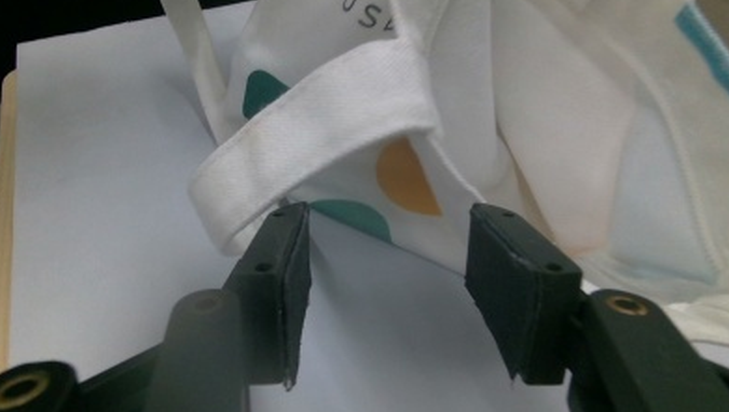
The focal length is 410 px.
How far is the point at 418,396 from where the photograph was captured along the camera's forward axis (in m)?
0.190

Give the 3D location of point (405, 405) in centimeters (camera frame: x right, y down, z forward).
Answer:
(1.9, 9.3, 18.7)

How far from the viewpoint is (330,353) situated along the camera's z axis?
201mm

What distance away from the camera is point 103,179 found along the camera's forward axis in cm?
26.3

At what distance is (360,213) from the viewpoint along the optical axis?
0.237 m

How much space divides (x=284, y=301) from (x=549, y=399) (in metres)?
0.172

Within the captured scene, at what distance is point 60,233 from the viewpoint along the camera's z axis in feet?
0.778

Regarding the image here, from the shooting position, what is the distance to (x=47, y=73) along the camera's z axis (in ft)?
1.084

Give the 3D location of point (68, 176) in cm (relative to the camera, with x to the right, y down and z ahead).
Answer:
(-19.9, -2.0, 26.4)

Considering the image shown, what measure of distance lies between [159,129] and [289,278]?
0.266m

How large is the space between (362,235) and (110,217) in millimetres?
156

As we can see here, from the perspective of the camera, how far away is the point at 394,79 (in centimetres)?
9.2

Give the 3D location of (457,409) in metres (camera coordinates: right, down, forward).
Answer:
(0.043, 0.094, 0.187)

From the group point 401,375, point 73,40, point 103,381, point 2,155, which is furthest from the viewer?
point 73,40

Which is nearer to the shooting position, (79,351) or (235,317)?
(235,317)

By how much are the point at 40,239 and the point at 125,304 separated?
7.7 centimetres

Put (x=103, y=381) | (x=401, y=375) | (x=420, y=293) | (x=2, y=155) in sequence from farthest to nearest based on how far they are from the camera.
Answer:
(x=2, y=155) > (x=420, y=293) > (x=401, y=375) > (x=103, y=381)

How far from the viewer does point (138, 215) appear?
0.247 metres

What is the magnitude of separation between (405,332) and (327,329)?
0.040 m

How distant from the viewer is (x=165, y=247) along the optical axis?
0.768 feet

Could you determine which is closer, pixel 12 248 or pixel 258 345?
pixel 258 345

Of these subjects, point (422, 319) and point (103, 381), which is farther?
point (422, 319)

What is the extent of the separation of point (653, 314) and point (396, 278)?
16.5 centimetres
